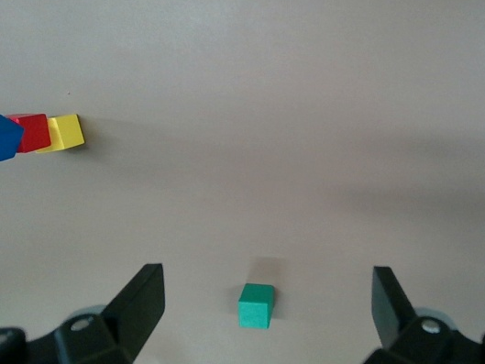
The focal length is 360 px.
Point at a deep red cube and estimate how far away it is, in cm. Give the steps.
Pixel: (35, 138)
Endpoints: (25, 113), (35, 150)
Span in pixels = √((35 − 25)² + (150 − 113)²) = 38 px
Actual span ≈ 5.3 cm
Depth = focal length × actual span / span in pixels = 360 × 5.3 / 38 = 50.2 cm
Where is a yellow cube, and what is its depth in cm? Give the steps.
Pixel: (66, 134)
Endpoints: (54, 117), (61, 150)
Span in pixels = √((61 − 54)² + (150 − 117)²) = 34 px
Actual span ≈ 5.0 cm
Depth = focal length × actual span / span in pixels = 360 × 5.0 / 34 = 52.9 cm
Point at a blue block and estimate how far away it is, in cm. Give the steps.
Pixel: (11, 132)
Endpoints: (11, 121), (11, 158)
Span in pixels = 158 − 121 = 37 px
Actual span ≈ 5.1 cm
Depth = focal length × actual span / span in pixels = 360 × 5.1 / 37 = 49.6 cm
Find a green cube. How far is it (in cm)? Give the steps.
Pixel: (258, 297)
Endpoints: (238, 305), (272, 307)
Span in pixels = √((272 − 238)² + (307 − 305)²) = 34 px
Actual span ≈ 5.5 cm
Depth = focal length × actual span / span in pixels = 360 × 5.5 / 34 = 58.2 cm
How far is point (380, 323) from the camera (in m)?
0.131
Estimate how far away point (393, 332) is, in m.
0.121
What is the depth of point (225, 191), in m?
0.580
